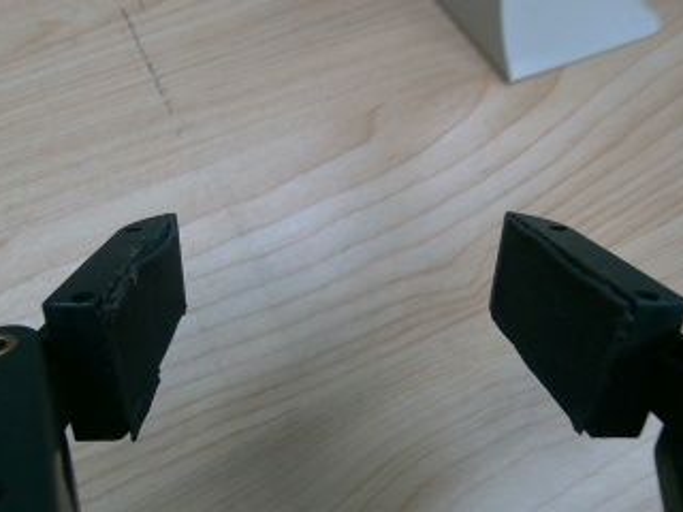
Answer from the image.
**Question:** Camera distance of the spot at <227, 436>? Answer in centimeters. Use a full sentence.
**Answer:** The distance between the lens and the spot at <227, 436> is 12.5 cm.

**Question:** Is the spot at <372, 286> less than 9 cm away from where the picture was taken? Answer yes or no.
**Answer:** no

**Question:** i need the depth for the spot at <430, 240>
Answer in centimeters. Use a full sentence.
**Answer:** The spot at <430, 240> is at a depth of 15.8 cm.

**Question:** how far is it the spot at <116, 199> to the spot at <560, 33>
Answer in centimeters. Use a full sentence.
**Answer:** The spot at <116, 199> and the spot at <560, 33> are 19.3 cm apart.

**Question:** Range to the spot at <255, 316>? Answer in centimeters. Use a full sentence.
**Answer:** From where the picture was taken, the spot at <255, 316> is about 14.0 cm away.

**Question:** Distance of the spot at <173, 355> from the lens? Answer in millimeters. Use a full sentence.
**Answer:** Seen from the camera, the spot at <173, 355> lies at a depth of 133 mm.

